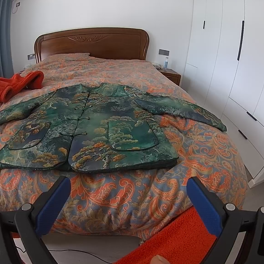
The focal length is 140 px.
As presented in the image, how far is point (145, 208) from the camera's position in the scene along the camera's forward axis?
0.272 metres

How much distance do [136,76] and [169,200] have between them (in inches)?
38.61

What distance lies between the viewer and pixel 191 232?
21.9 centimetres

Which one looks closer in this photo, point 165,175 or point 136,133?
point 165,175

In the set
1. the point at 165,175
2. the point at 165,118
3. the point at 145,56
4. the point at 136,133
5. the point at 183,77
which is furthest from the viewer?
the point at 183,77

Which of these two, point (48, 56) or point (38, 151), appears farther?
point (48, 56)

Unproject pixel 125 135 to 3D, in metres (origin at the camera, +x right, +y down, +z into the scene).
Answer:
(-0.020, 0.009, 0.406)

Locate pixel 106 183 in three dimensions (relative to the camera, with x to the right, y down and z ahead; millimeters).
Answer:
(-58, 118, 303)

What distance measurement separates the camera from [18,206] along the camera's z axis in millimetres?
226

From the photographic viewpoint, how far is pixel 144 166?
32.4cm

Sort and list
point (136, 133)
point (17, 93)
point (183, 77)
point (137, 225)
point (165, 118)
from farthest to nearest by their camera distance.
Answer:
point (183, 77), point (17, 93), point (165, 118), point (136, 133), point (137, 225)

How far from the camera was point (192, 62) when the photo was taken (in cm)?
194.0

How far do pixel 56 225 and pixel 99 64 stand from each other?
1576mm

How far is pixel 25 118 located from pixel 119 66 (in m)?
1.170

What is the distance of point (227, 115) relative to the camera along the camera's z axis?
131.8 centimetres

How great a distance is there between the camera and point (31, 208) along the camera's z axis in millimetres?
60

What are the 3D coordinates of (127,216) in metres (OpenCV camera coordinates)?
(-0.008, 0.187, 0.268)

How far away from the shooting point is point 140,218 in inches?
10.55

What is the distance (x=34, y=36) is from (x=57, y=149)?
2.395m

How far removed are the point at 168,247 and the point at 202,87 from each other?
6.672 ft

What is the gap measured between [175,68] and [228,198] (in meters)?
2.342

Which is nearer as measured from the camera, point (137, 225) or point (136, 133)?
point (137, 225)

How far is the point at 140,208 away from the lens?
10.73 inches
